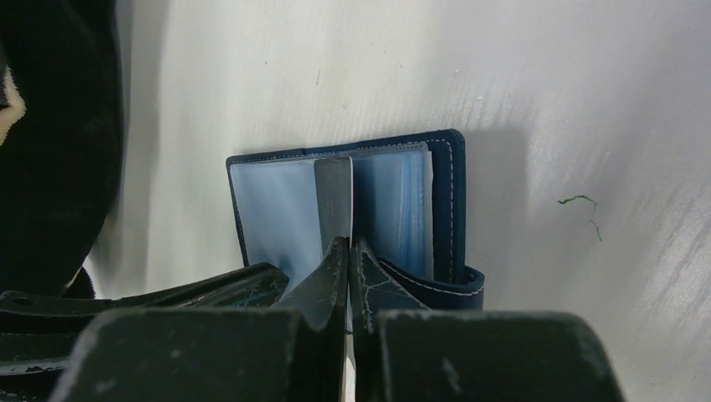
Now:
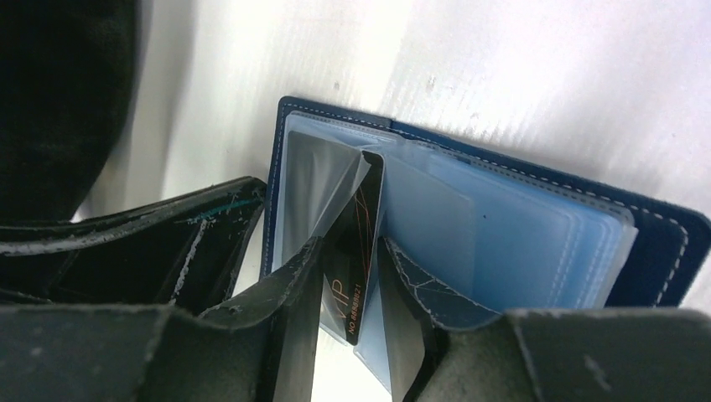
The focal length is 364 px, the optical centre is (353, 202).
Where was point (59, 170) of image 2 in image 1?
[67, 232]
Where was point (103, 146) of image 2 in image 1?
[100, 209]
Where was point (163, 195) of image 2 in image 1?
[148, 244]
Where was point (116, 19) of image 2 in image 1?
[102, 117]
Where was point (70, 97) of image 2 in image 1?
[71, 177]
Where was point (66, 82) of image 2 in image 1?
[67, 167]
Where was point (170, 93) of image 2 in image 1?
[146, 166]
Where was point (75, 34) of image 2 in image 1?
[71, 133]
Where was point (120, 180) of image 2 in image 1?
[117, 233]
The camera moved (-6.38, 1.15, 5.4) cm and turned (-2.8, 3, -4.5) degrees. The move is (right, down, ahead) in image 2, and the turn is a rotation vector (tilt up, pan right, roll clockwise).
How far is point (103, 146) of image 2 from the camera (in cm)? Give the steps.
Match in image 1: (100, 209)
Lens distortion: small
Corrected for the turn = (100, 209) rotated by (2.8, -3, 4.5) degrees = (71, 170)
Shift in x = 71 − 103 = -32 px
Pixels from centre = 71 − 353 = -282 px
Depth = (focal length × move right − pixels from centre × move ahead) ÷ shift = (364 × (-6.38) − (-282) × 5.4) ÷ (-32) = (-2322.32 − (-1522.8)) ÷ (-32) = -799.52 ÷ (-32) = 25.0 cm
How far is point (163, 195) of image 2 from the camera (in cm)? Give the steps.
Match in image 1: (148, 244)
Lens distortion: small
Corrected for the turn = (148, 244) rotated by (2.8, -3, 4.5) degrees = (121, 210)
Shift in x = 121 − 163 = -42 px
Pixels from centre = 121 − 353 = -232 px
Depth = (focal length × move right − pixels from centre × move ahead) ÷ shift = (364 × (-6.38) − (-232) × 5.4) ÷ (-42) = (-2322.32 − (-1252.8)) ÷ (-42) = -1069.52 ÷ (-42) = 25.5 cm
